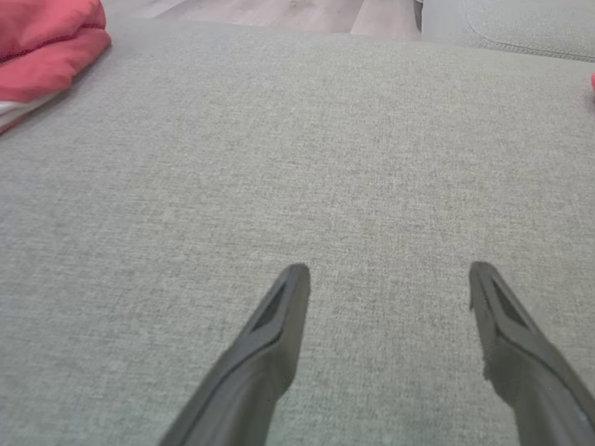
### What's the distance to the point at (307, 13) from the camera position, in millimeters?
I'd estimate 1761 millimeters.

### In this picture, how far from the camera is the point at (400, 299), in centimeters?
The depth is 14.5 centimeters.

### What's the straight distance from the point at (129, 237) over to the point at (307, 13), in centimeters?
About 181.7 centimeters apart.

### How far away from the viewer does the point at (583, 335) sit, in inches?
4.9 inches.

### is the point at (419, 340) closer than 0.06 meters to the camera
no

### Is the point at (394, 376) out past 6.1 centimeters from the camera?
yes

